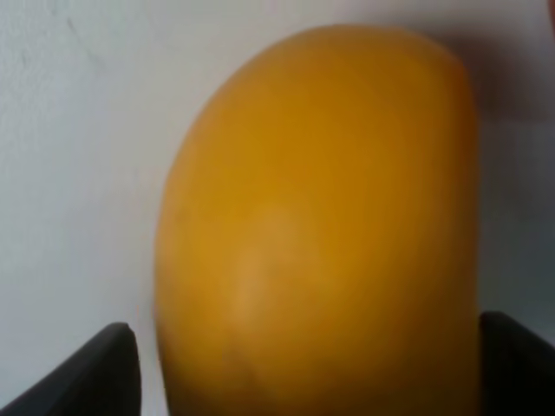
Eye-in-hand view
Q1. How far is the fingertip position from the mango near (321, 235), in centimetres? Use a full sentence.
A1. The straight-line distance between the gripper tips and the mango near (321, 235) is 5.2 centimetres.

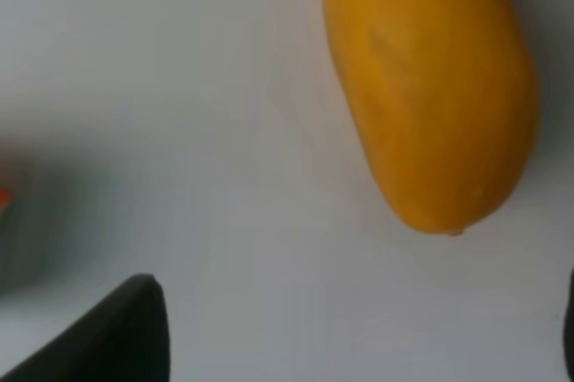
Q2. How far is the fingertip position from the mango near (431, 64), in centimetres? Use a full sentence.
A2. The straight-line distance between the gripper tips and the mango near (431, 64) is 7.0 centimetres.

